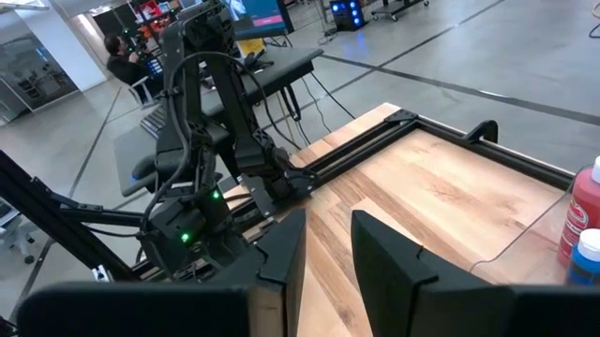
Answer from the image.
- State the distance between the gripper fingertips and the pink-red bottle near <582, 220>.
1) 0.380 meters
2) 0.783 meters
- 1) 0.380 meters
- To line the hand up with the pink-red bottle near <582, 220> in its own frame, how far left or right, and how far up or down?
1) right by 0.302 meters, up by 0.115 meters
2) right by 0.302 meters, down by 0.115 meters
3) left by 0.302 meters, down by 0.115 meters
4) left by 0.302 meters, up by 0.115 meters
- 2) right by 0.302 meters, down by 0.115 meters
